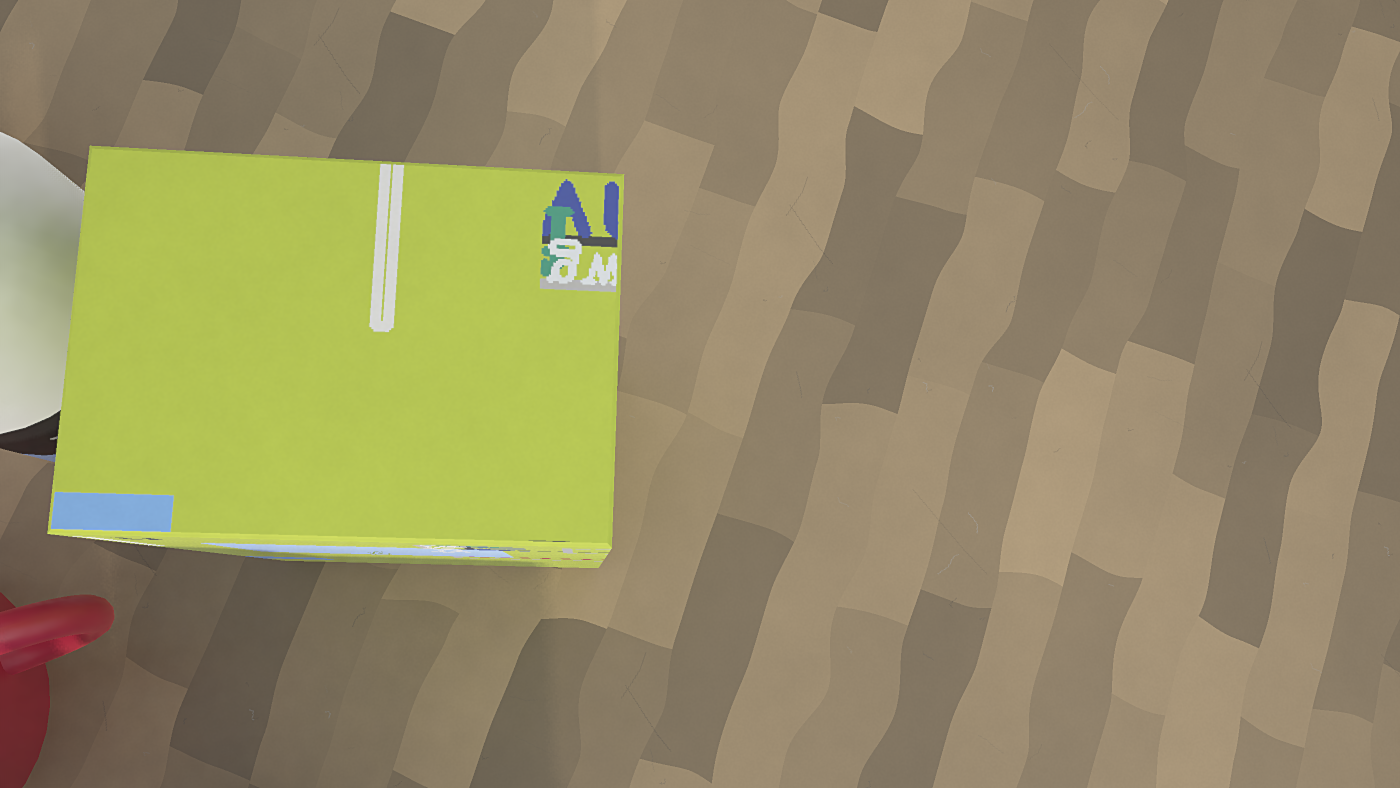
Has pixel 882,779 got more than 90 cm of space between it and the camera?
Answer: No
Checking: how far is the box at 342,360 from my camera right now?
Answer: About 21.0 cm.
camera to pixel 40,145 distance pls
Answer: The depth is 37.8 cm.
